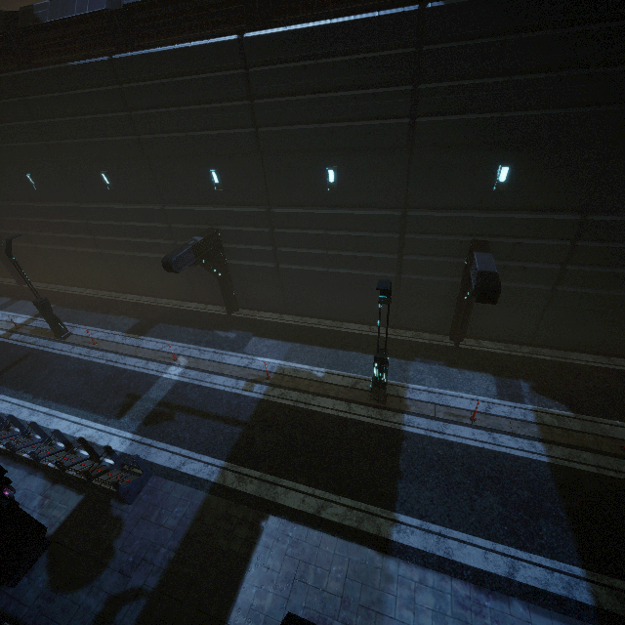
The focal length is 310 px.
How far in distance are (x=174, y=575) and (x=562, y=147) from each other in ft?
55.7

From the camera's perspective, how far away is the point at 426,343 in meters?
14.8

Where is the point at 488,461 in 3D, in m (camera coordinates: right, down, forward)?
(5.67, 4.79, 10.05)

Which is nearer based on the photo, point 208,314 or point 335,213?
point 335,213

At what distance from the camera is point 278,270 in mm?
16266

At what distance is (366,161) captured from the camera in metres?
12.0

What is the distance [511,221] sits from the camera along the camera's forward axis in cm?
1143

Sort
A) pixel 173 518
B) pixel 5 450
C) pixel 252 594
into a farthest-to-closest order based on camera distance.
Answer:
pixel 5 450 > pixel 173 518 > pixel 252 594

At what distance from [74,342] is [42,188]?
929 centimetres

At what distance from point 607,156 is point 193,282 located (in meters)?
18.9

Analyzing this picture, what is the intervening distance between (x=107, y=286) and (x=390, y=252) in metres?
19.2

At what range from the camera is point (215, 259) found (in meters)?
15.7

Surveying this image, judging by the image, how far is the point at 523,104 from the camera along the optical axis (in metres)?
9.53

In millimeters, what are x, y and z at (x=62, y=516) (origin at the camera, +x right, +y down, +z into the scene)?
(-7771, 6317, 9695)

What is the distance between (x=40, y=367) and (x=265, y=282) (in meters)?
11.9

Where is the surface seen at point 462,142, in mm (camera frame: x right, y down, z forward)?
(5059, -5751, 10547)

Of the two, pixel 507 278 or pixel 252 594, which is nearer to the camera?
pixel 252 594

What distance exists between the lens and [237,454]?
10.9m

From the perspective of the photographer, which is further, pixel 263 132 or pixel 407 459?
pixel 263 132

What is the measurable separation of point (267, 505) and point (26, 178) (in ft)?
71.5

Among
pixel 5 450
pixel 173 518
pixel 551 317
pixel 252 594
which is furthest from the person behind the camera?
pixel 551 317

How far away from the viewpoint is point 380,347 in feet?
48.7

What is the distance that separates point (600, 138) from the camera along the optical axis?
31.1 ft
